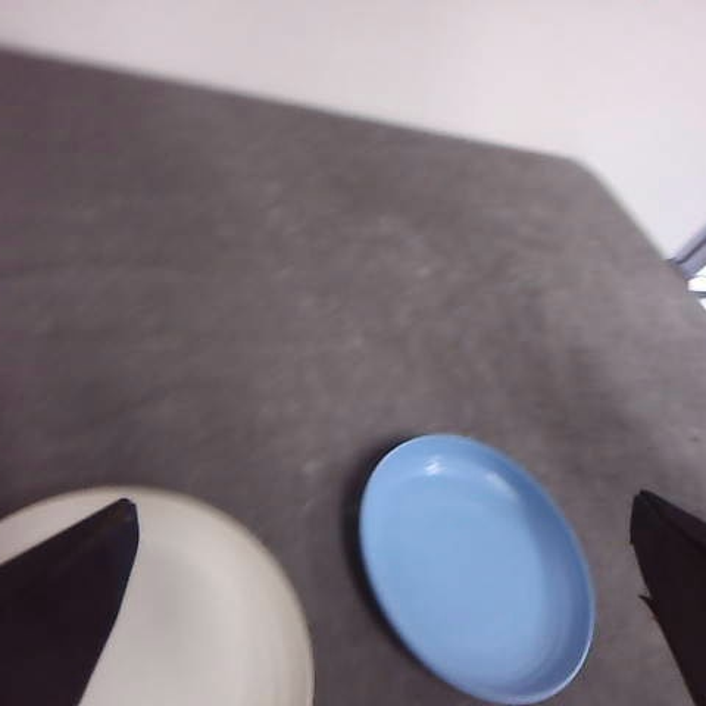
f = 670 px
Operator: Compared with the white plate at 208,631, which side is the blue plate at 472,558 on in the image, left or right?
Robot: Right
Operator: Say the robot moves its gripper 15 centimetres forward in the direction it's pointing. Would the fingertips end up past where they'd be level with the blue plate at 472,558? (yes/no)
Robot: No
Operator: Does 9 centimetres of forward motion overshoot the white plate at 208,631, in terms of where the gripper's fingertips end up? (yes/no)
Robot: No
